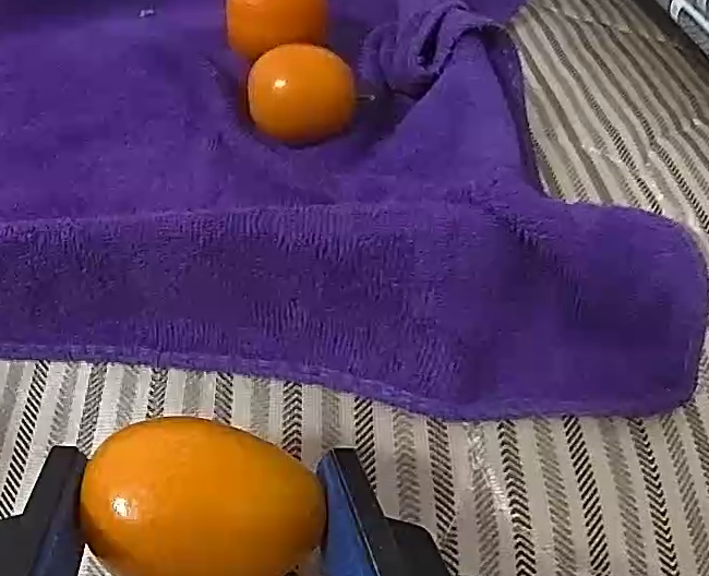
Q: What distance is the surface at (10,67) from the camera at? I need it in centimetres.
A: ~25.8 centimetres
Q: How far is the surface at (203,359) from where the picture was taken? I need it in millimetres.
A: ~152 millimetres
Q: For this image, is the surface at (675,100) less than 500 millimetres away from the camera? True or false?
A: true
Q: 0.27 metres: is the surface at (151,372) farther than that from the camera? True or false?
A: false
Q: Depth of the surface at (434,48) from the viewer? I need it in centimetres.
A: ~19.5 centimetres
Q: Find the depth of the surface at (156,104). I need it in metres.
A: ~0.225 metres
